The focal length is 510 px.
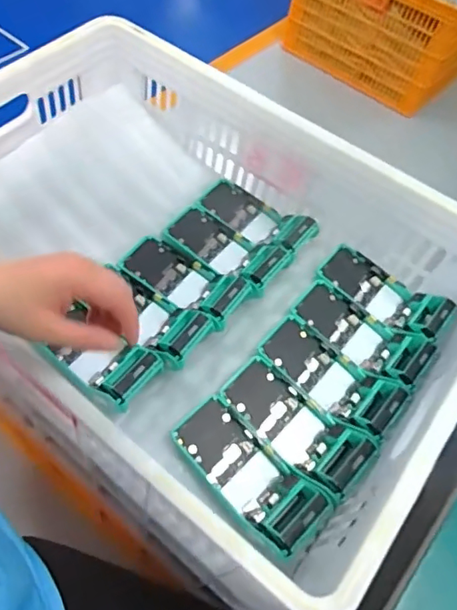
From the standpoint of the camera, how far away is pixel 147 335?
64.5 cm

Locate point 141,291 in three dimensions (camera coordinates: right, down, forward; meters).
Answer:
(-0.118, -0.018, 0.668)

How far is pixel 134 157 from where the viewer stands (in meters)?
0.81

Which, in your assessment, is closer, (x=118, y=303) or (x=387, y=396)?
(x=118, y=303)

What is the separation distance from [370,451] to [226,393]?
0.17m

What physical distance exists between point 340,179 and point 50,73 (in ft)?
1.40

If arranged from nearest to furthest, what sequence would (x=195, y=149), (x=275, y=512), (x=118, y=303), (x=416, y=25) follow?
1. (x=118, y=303)
2. (x=275, y=512)
3. (x=195, y=149)
4. (x=416, y=25)

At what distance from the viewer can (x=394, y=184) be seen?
651 millimetres

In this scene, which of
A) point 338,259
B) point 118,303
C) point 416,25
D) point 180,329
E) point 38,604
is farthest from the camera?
point 416,25

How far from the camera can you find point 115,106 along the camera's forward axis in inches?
30.73

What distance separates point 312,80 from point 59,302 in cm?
224.6

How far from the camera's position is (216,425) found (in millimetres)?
575

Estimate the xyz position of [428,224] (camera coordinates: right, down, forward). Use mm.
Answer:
(243, -100, 653)

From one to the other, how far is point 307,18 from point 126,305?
7.140 ft

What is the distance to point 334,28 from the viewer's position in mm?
2127

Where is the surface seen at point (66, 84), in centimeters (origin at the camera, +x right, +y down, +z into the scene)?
(-24.2, -33.0, 72.9)

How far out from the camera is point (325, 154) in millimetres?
671

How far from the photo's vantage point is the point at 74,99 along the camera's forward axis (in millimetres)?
763

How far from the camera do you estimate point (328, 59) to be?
223.3 centimetres

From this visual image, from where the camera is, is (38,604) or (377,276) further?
(377,276)

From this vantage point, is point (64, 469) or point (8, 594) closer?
point (8, 594)

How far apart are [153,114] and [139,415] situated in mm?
483

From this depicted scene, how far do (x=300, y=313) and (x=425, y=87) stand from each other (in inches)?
68.96
